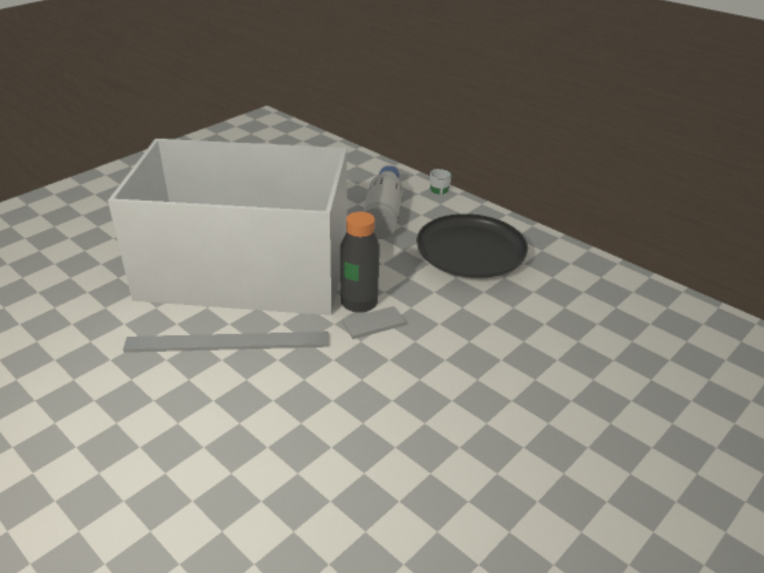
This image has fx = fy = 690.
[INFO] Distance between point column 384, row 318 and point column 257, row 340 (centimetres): 14.4 cm
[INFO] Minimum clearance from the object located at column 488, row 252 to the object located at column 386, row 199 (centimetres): 2.9 cm
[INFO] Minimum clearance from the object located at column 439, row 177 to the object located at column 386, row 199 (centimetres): 4.4 cm
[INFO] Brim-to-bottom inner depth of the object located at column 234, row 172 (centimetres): 13.0 cm
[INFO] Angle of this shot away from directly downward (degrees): 53 degrees
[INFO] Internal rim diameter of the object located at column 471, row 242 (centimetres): 13.6 cm
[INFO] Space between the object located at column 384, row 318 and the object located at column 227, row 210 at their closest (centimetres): 1.8 cm
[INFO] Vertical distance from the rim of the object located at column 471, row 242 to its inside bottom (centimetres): 1.2 cm
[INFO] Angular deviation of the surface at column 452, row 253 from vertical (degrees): 90 degrees
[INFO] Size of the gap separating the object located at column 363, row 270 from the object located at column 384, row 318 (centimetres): 0.8 cm
